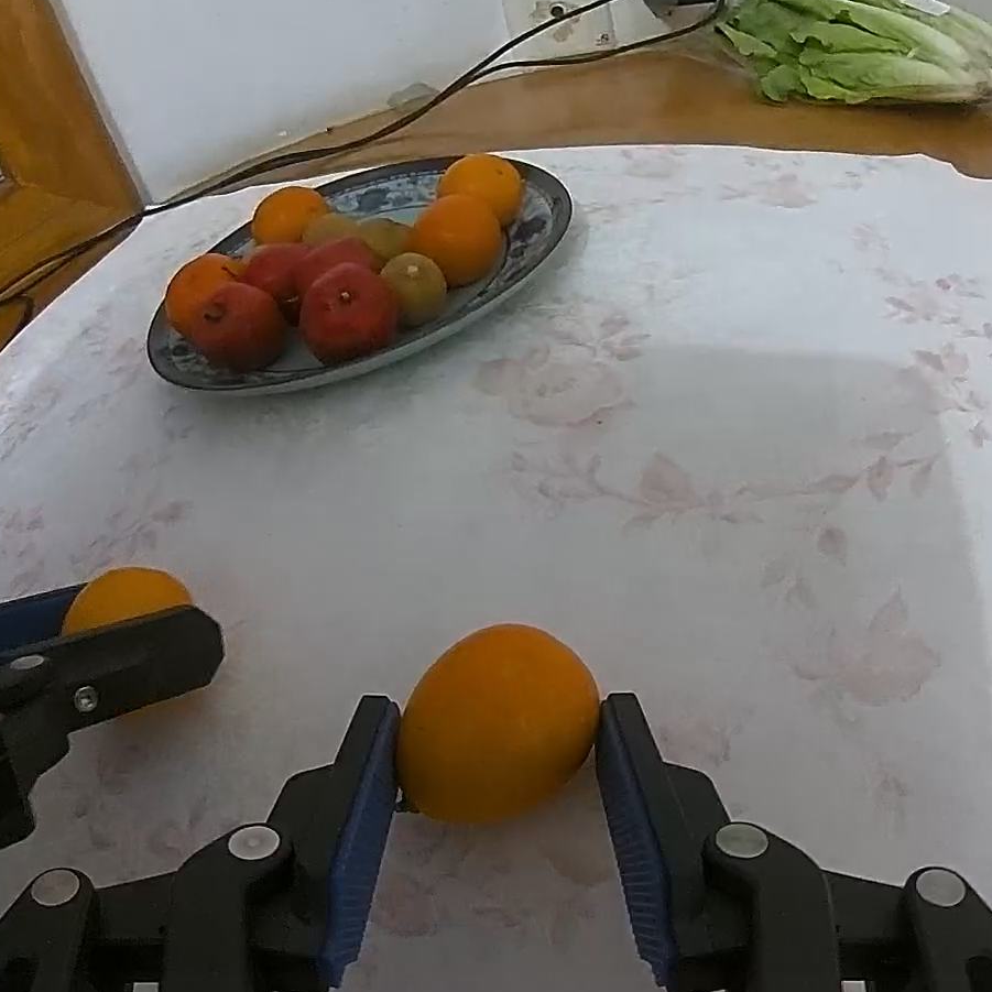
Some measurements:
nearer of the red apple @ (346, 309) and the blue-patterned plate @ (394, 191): the red apple
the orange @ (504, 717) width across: 39 mm
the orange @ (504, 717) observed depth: 109 mm
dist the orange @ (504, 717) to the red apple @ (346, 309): 132 mm
